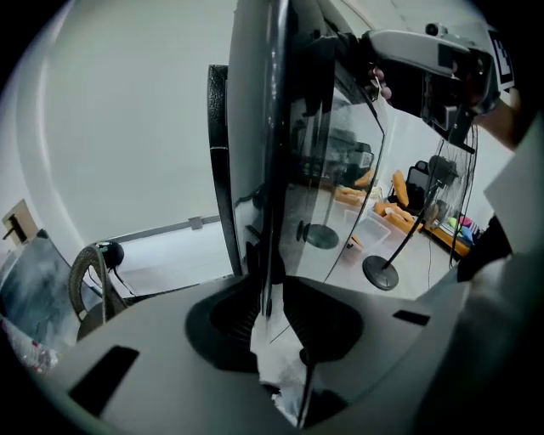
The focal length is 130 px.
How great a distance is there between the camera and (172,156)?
0.519 metres

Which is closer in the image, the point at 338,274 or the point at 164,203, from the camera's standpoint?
the point at 164,203

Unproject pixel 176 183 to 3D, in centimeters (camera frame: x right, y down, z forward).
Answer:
(-53.3, -18.3, 60.3)

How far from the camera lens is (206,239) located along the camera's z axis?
0.778 m

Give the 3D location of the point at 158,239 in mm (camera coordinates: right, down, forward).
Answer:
(-761, 156, 683)

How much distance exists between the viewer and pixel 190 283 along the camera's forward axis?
71.7 centimetres

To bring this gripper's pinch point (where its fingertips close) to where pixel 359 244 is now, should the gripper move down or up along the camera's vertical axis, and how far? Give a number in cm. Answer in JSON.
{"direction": "down", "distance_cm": 18.2}

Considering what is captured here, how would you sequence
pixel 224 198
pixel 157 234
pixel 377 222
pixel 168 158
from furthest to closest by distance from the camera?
pixel 377 222 → pixel 157 234 → pixel 168 158 → pixel 224 198

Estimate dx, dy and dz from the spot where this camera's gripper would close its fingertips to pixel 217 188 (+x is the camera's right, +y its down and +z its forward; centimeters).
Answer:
(-8.1, -9.0, 4.9)

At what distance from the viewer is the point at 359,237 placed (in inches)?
49.63

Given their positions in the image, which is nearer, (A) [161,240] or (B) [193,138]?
(B) [193,138]

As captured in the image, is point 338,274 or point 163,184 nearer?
point 163,184

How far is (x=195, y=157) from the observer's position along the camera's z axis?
0.583 m

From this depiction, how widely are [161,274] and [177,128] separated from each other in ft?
2.683

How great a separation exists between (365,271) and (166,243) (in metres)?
1.585

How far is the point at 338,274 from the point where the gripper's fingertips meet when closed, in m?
1.114

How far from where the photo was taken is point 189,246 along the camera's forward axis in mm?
708

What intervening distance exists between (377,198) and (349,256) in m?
1.118

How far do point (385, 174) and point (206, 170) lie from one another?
2.471 meters

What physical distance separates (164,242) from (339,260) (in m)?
1.407

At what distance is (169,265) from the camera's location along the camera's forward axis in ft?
1.958

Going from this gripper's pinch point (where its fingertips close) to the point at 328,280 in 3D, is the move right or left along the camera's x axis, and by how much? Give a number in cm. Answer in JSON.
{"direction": "right", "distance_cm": 44.7}

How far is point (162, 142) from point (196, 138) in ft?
0.563

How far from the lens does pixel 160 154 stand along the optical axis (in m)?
0.476

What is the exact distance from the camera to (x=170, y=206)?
662 mm

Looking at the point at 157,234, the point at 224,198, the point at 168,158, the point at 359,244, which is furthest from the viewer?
the point at 359,244

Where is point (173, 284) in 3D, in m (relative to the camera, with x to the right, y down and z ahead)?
(-0.656, 0.456, 0.668)
